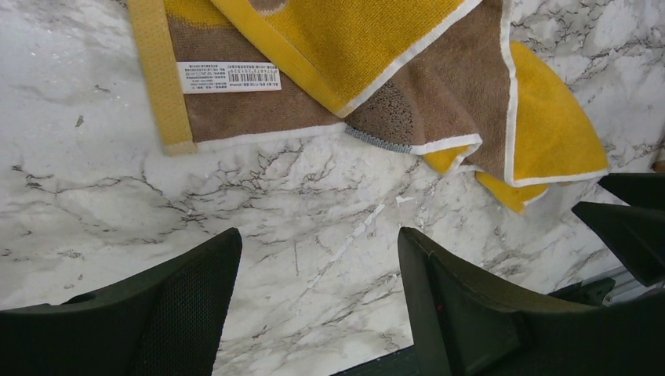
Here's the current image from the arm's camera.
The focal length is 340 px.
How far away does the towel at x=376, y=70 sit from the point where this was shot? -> Roughly 185 millimeters.
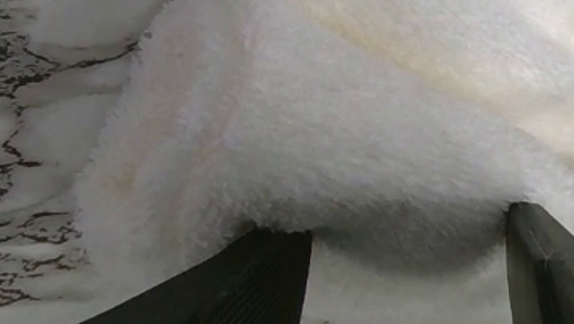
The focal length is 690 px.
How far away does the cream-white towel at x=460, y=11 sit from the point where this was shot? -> Roughly 144 millimeters.
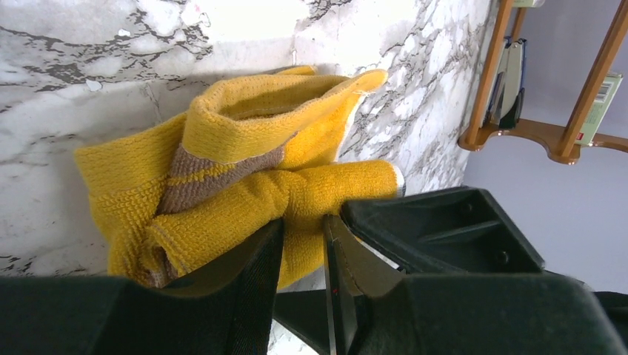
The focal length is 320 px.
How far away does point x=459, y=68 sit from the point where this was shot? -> Roughly 418 millimeters.
